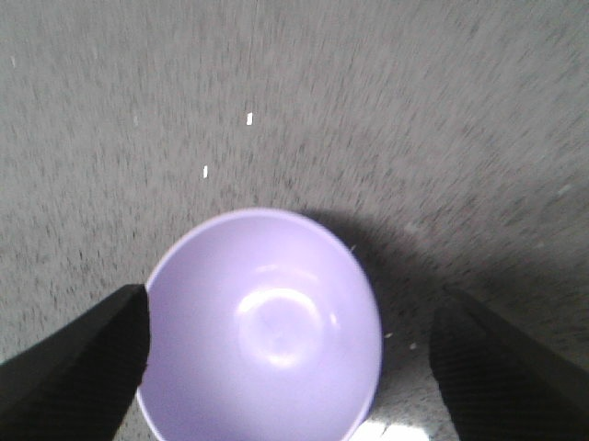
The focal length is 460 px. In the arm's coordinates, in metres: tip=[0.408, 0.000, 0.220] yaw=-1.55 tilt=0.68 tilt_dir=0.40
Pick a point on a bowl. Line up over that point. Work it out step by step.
Bowl: at (267, 349)
Spot straight below the gripper: (353, 325)
Gap right in the image ≈ -0.056 m
Gap up in the image ≈ -0.014 m
Image right, in the arm's axes = (cos(yaw), sin(yaw)) = (cos(-1.55), sin(-1.55)) = (0.021, -1.000)
Image up, in the arm's axes = (-sin(yaw), cos(yaw)) = (1.000, 0.021)
Move = gap right * image right + gap up * image up = -0.056 * (0.021, -1.000) + (-0.014) * (1.000, 0.021) = (-0.015, 0.056) m
New position = tip + move = (0.408, 0.000) + (-0.015, 0.056) = (0.393, 0.056) m
Length of the move = sqrt((-0.015)^2 + 0.056^2) = 0.058 m
Lined up already (within 0.02 m)? 0.058 >= 0.02, so no
